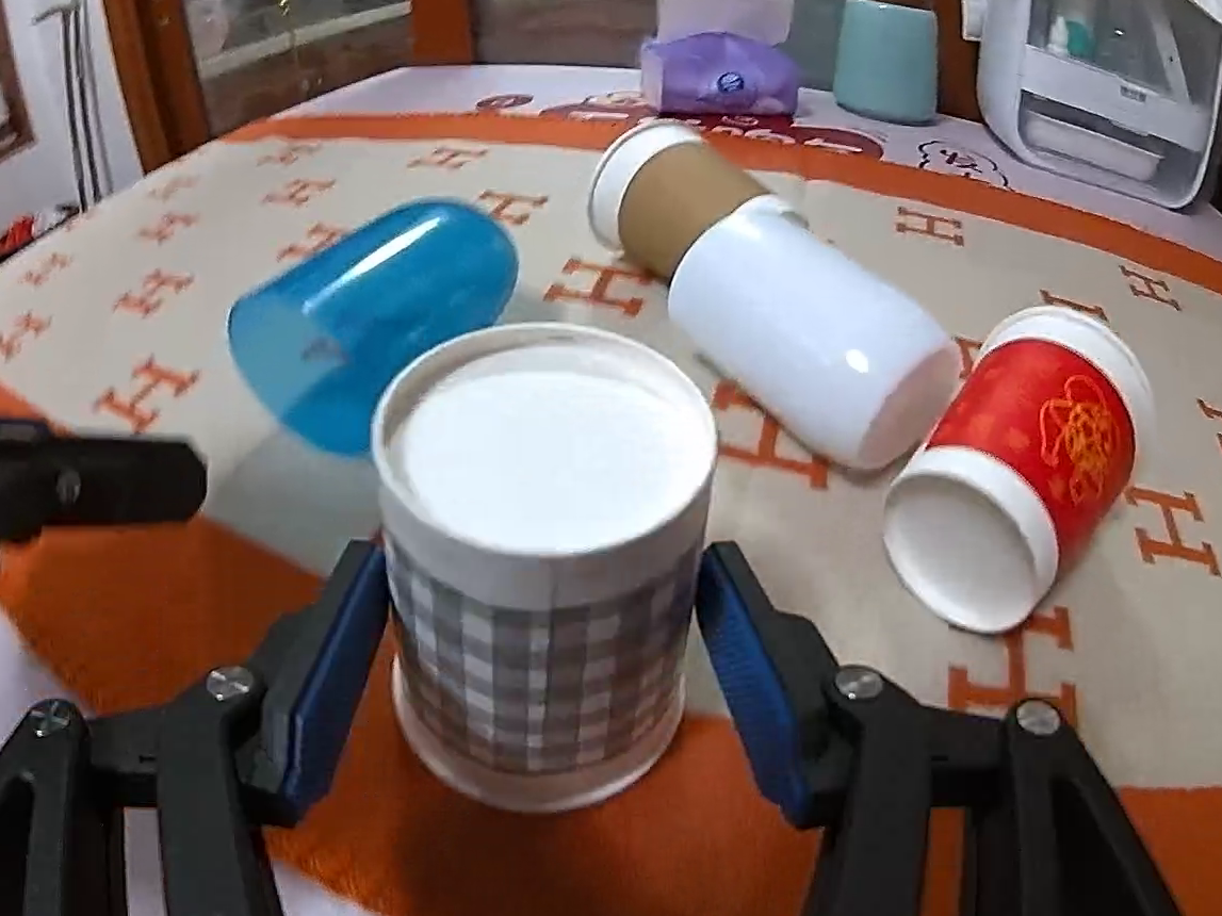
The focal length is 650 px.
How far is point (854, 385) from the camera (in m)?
0.173
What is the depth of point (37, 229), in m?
1.060
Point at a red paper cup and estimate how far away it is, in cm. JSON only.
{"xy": [1027, 460], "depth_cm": 12.1}
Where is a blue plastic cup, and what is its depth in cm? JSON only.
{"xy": [323, 336], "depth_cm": 19.2}
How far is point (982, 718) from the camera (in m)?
0.069
